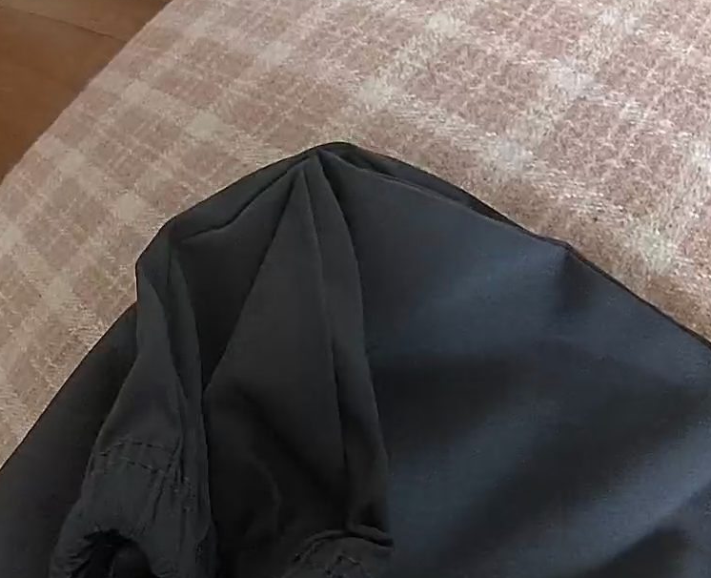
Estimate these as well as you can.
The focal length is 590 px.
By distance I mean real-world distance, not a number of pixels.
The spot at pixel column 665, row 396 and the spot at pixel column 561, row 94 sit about 9.7 centimeters from each other.
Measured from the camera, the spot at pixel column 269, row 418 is 10.0 centimeters away.
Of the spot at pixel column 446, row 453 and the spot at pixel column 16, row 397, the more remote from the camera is the spot at pixel column 16, row 397.
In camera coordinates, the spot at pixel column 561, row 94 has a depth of 17.2 centimeters.
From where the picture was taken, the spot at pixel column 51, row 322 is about 18.1 centimeters away.
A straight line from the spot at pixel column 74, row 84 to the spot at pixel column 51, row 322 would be 80.3 centimeters long.
